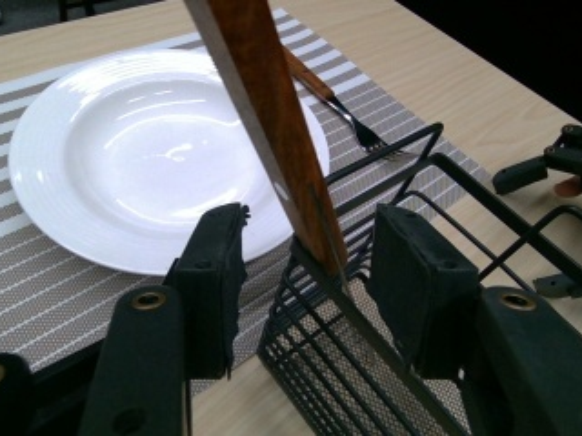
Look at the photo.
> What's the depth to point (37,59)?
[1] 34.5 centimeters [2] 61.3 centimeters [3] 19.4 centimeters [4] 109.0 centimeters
1
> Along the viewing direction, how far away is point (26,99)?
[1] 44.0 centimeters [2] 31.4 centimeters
2
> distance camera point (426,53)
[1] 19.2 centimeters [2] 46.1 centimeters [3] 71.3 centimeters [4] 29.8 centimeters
2
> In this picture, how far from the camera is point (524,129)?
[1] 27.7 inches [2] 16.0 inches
2
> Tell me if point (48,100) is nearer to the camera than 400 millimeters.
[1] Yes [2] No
1
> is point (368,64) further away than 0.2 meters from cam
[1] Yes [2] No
1
